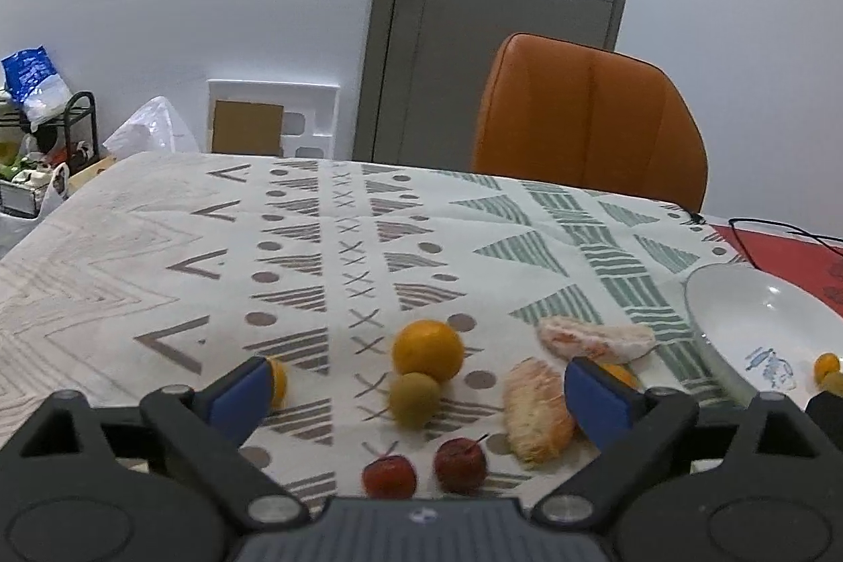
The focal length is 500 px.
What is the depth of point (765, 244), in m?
0.572
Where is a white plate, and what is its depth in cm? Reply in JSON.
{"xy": [764, 330], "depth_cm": 35.7}
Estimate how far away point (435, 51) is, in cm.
163.4
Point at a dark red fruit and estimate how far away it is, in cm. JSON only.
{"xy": [391, 476], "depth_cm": 19.7}
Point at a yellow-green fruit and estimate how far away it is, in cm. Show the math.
Pixel: (413, 394)
Edge pixels: (388, 400), (439, 400)
Size in pixels = 439 - 388 = 51 px
True size: about 2.6 cm
Distance = focal length * true size / size in pixels = 500 * 2.6 / 51 = 25.5 cm
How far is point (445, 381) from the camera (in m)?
0.265
